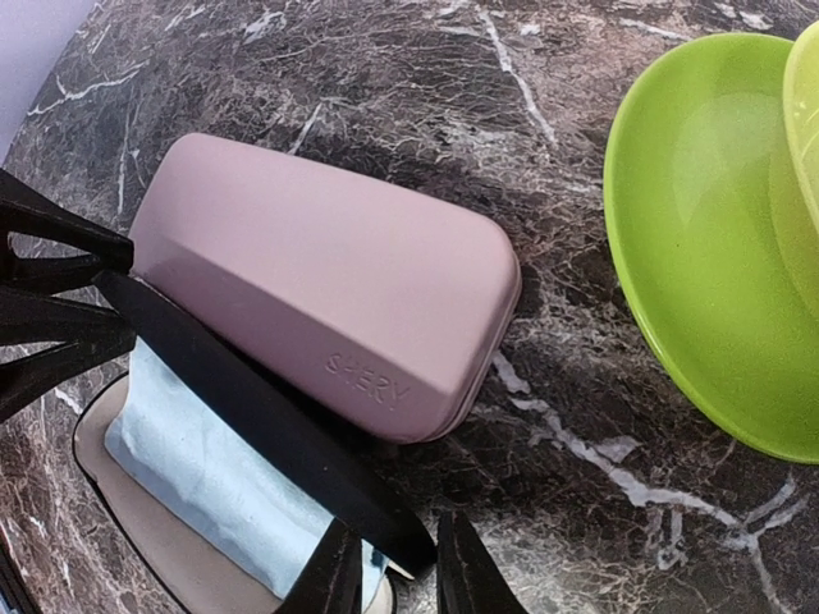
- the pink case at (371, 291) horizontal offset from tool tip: left: 0.8 cm
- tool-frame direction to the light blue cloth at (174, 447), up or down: down
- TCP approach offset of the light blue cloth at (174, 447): 5.5 cm
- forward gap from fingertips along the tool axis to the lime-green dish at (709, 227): 5.5 cm
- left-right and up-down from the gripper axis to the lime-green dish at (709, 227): right: 10.1 cm, up: 6.1 cm
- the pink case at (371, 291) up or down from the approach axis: up
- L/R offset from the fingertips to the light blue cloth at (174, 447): left: 9.1 cm
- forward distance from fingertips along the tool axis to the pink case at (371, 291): 5.1 cm
